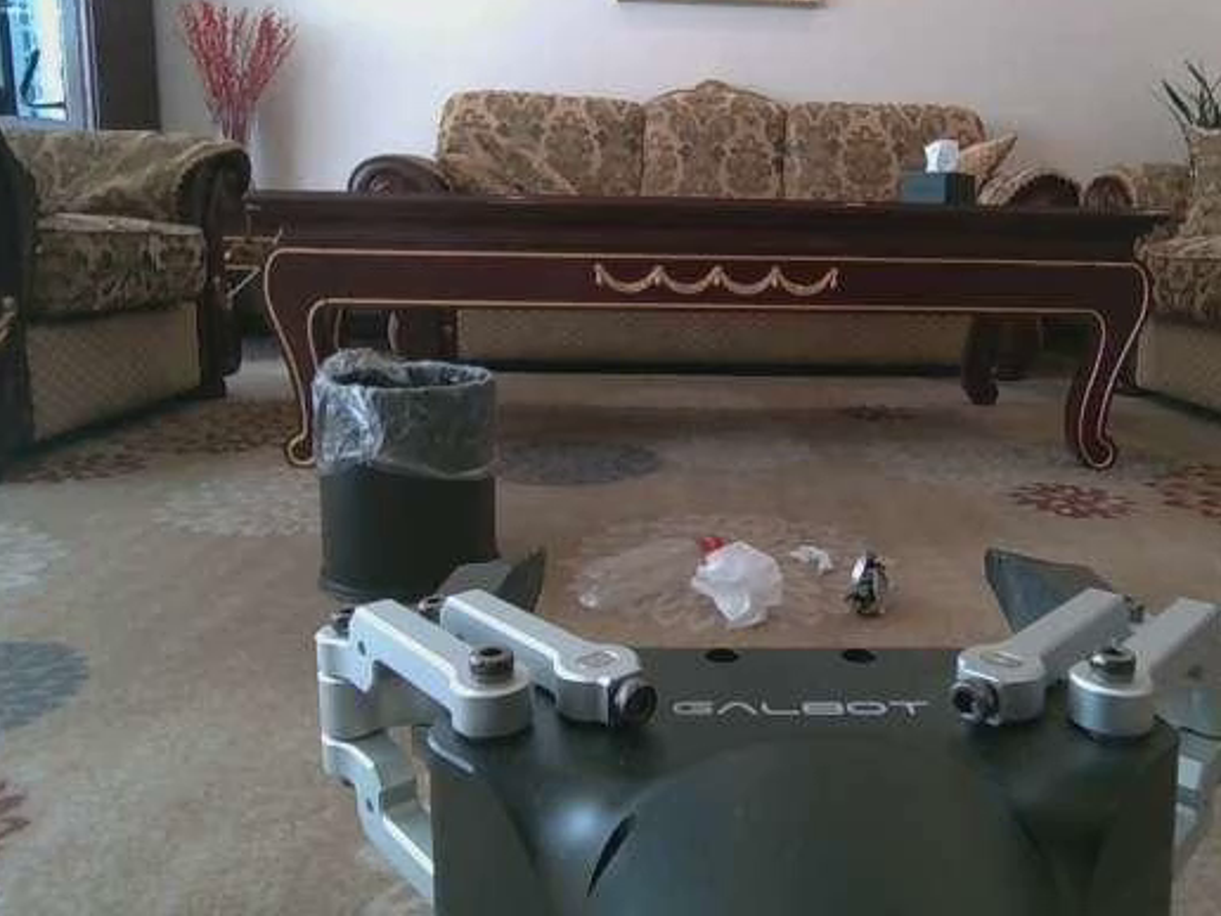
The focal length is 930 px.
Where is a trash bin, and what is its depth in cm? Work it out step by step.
Position in the image: (405, 429)
Endpoints: (321, 477), (492, 474)
Apparent size = √((492 - 321)² + (477 - 474)²) = 171 px
Physical size ≈ 19.8 cm
Distance from the camera = focal length × physical size / apparent size = 930 × 19.8 / 171 = 107.7 cm
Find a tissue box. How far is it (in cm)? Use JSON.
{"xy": [931, 183], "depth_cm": 203.3}
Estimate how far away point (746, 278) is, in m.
1.73
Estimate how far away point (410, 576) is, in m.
1.10
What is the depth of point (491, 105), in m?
3.39
